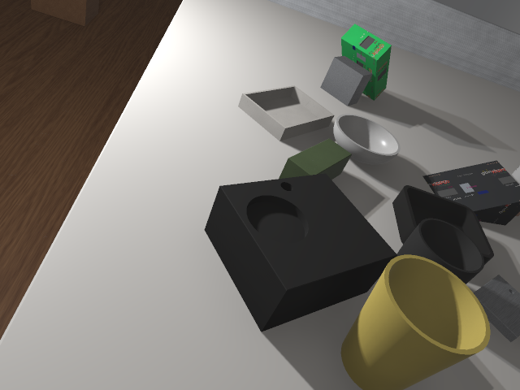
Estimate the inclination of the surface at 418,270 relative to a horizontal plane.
82 deg.

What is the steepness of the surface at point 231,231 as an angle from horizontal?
90 deg.

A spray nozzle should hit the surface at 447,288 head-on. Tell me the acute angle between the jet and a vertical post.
82 deg.

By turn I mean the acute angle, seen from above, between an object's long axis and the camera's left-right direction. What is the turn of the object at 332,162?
50 deg.

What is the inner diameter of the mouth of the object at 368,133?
85 millimeters.

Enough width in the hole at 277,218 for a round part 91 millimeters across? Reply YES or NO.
NO.

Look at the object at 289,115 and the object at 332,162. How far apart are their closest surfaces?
47 millimeters.

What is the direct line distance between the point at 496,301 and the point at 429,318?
151 millimeters.

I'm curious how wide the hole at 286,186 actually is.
12 millimeters.

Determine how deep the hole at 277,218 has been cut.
8 millimeters.

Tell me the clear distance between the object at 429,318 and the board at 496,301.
125 millimeters.

